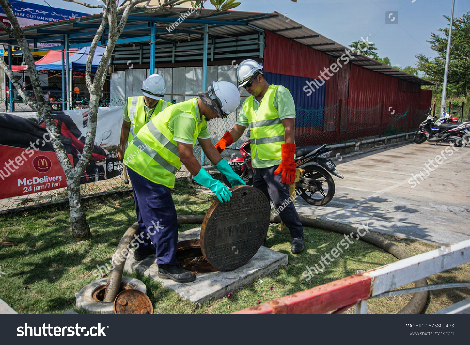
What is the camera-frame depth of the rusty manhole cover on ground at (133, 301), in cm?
268.2
